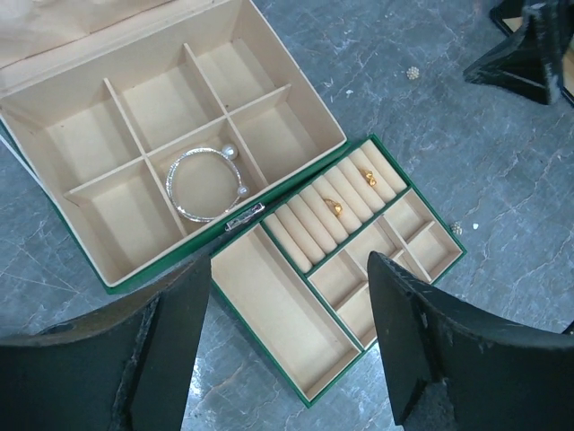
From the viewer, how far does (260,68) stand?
1.197ft

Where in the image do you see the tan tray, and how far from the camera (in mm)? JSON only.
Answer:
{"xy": [269, 305], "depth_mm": 323}

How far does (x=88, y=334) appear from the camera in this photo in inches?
2.64

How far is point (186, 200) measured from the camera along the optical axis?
0.324 m

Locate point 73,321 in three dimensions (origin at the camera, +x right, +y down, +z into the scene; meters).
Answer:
(-0.050, 0.024, 0.080)

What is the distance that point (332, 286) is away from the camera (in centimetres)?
33.7

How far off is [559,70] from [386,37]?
0.695 ft

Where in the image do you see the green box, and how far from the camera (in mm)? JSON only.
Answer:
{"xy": [305, 99], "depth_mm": 327}

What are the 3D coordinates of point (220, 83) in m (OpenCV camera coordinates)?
(-0.073, -0.135, 0.354)

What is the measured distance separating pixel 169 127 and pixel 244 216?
0.423 ft

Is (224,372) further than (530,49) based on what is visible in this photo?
Yes

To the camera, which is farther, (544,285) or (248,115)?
(544,285)

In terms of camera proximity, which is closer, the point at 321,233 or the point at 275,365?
the point at 275,365

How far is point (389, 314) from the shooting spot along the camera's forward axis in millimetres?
118

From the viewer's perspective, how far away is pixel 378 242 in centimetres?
35.6

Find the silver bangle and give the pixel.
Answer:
(199, 216)

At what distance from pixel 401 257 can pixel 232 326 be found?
178mm

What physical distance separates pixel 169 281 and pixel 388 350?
0.077 meters

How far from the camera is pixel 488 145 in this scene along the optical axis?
1.350ft

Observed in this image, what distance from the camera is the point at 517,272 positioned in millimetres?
387
